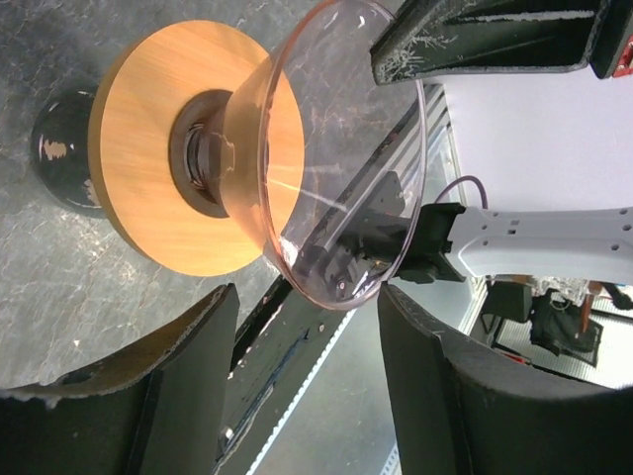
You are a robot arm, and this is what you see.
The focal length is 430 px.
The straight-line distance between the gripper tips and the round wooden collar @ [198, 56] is 5 in.
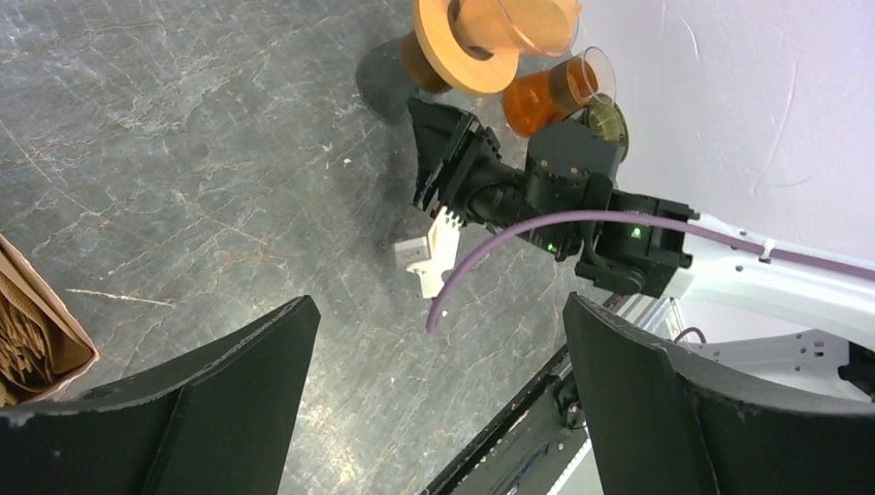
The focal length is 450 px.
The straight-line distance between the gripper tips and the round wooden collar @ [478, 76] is 12 in.
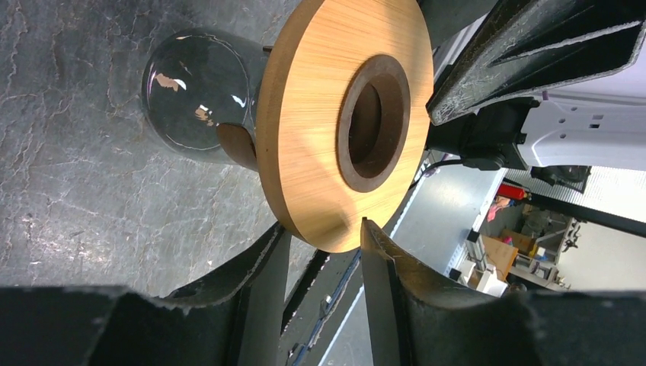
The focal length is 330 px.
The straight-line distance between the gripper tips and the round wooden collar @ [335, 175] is 1 in.
